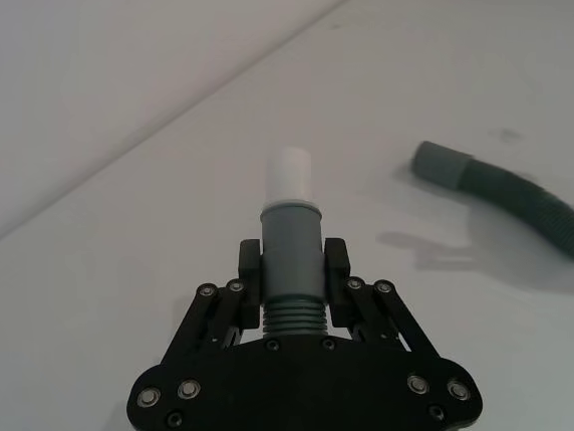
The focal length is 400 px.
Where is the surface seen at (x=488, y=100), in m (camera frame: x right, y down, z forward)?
(0.177, -0.101, 0.348)

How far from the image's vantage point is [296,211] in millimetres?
155

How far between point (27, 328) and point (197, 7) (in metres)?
0.276

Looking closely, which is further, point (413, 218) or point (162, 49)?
point (162, 49)

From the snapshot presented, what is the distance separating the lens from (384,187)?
295mm

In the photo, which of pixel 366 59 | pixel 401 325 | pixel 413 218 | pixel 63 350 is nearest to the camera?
pixel 401 325

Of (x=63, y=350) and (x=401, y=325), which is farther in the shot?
(x=63, y=350)

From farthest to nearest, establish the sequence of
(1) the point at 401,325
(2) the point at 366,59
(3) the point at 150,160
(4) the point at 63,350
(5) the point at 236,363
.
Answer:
(2) the point at 366,59 → (3) the point at 150,160 → (4) the point at 63,350 → (1) the point at 401,325 → (5) the point at 236,363

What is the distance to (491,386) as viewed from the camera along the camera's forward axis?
0.202 metres

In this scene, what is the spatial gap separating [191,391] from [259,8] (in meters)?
0.392

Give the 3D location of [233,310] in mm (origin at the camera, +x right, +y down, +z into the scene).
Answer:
(-19, 33, 139)

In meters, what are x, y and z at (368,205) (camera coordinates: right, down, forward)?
(0.058, -0.007, 0.284)

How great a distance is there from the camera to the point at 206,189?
0.984 feet

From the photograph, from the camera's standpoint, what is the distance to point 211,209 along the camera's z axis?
0.941 ft

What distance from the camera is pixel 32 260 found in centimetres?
26.2

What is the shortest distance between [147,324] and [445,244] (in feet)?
0.630

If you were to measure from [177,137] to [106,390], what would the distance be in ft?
0.692

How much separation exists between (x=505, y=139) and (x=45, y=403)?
356 millimetres

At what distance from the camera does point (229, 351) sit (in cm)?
10.8

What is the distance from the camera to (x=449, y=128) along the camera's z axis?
1.086 ft

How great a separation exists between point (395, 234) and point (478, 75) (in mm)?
211

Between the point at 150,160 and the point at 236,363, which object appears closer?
the point at 236,363

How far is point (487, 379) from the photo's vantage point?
0.205 m
